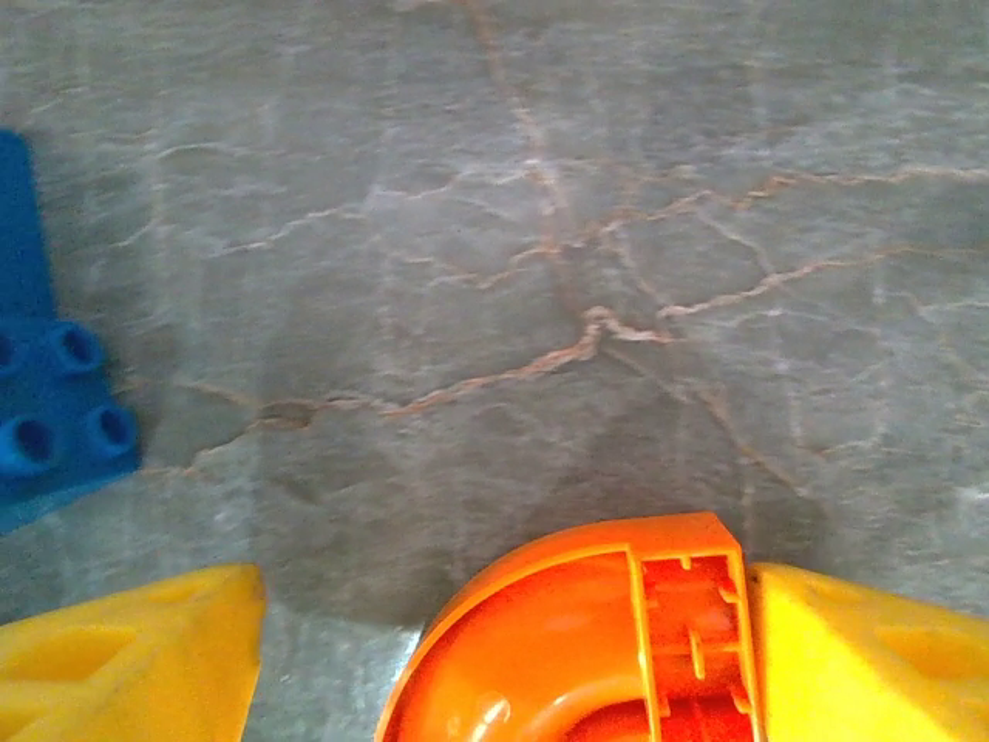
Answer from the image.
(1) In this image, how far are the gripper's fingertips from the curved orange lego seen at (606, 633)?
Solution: roughly 0.016 m
